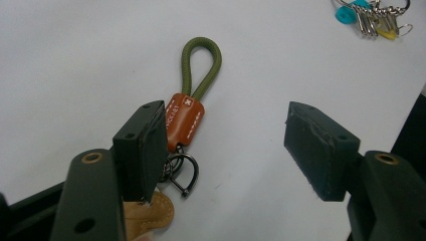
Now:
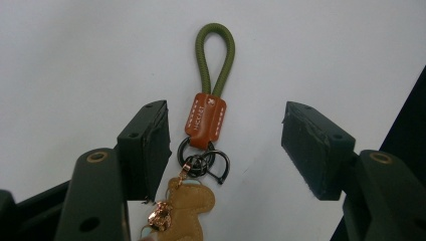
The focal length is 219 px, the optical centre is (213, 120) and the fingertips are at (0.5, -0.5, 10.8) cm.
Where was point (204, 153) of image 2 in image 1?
[170, 156]
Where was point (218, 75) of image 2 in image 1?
[201, 81]
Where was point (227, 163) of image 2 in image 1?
[195, 170]
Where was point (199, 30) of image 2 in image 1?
[187, 42]
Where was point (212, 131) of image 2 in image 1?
[184, 133]
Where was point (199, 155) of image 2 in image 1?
[166, 158]
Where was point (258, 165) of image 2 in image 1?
[233, 181]
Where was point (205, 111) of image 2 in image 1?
[180, 111]
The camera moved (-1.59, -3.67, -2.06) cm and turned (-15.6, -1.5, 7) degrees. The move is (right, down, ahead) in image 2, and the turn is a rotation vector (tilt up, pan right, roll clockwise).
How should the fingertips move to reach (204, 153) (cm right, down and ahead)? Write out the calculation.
Match in image 1: (170, 156)
Lens distortion: small
Without the rotation = (170, 156) rotated by (15.6, 1.5, -7) degrees = (177, 101)
Parallax in y = 101 - 153 = -52 px
Pixels from centre = 101 - 120 = -19 px
Depth = (focal length · move down - pixels from centre · move ahead) / parallax = (219 · (-3.67) - (-19) · (-2.06)) / (-52) = (-803.73 - 39.14) / (-52) = -842.87 / (-52) = 16.2 cm
Right of the camera = (x - centre x) · depth / focal length = (204 - 213) · 16.2 / 219 = -0.7 cm
Down from the camera = (y - centre y) · depth / focal length = (153 - 120) · 16.2 / 219 = 2.4 cm
From the fingertips = (right, down, depth) - fingertips = (-0.7, 2.4, 16.2) - (0.5, -0.5, 10.8) = (-1.2, 2.9, 5.4) cm
If I closed now, would that point be between the fingertips? no
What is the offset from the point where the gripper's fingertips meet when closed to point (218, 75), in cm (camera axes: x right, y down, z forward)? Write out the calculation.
Match in image 1: (201, 81)
Lens distortion: small
Without the rotation = (201, 81) rotated by (15.6, 1.5, -7) degrees = (197, 17)
Parallax in y = 17 - 75 = -58 px
Pixels from centre = 17 - 120 = -103 px
Depth = (focal length · move down - pixels from centre · move ahead) / parallax = (219 · (-3.67) - (-103) · (-2.06)) / (-58) = (-803.73 - 212.18) / (-58) = -1015.91 / (-58) = 17.5 cm
Right of the camera = (x - centre x) · depth / focal length = (218 - 213) · 17.5 / 219 = 0.4 cm
Down from the camera = (y - centre y) · depth / focal length = (75 - 120) · 17.5 / 219 = -3.6 cm
From the fingertips = (right, down, depth) - fingertips = (0.4, -3.6, 17.5) - (0.5, -0.5, 10.8) = (-0.1, -3.1, 6.7) cm
If I closed now, would that point be between the fingertips? no
